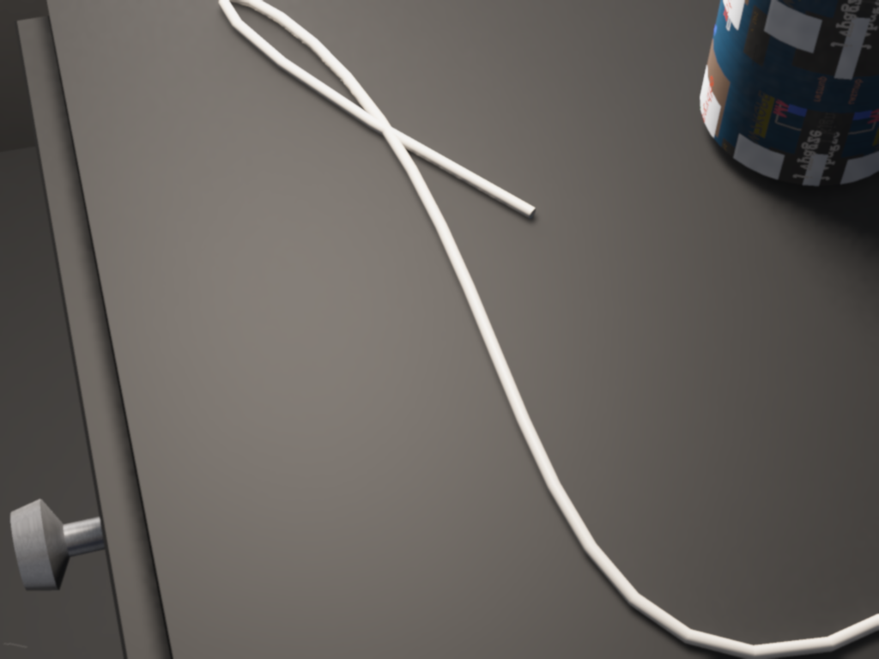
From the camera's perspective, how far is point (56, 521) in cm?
47.1

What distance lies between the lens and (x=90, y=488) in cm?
107.0

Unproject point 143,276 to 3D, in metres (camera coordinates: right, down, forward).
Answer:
(-0.082, -0.015, 0.438)

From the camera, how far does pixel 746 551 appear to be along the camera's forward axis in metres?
0.390

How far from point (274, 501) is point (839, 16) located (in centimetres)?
19.0

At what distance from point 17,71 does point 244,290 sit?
0.828 meters

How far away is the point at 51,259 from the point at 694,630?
0.896 metres

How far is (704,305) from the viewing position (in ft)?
1.433

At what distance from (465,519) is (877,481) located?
10.5 centimetres

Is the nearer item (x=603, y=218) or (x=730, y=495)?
(x=730, y=495)

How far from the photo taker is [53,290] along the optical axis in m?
1.173

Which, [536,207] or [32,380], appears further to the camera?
[32,380]

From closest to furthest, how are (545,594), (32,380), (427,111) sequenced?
1. (545,594)
2. (427,111)
3. (32,380)

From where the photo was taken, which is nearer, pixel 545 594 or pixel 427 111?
pixel 545 594

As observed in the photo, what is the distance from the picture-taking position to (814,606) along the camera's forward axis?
381mm

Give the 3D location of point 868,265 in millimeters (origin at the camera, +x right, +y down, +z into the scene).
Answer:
(120, -18, 447)

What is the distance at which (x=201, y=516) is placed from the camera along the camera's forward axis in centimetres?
39.2

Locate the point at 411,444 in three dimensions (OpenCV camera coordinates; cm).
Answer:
(-0.7, 2.9, 40.7)

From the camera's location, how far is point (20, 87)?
121.1 centimetres

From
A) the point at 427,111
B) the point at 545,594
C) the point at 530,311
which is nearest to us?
the point at 545,594

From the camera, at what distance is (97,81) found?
48.5cm

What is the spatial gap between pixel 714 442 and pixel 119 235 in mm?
174

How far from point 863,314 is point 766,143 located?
2.20 inches
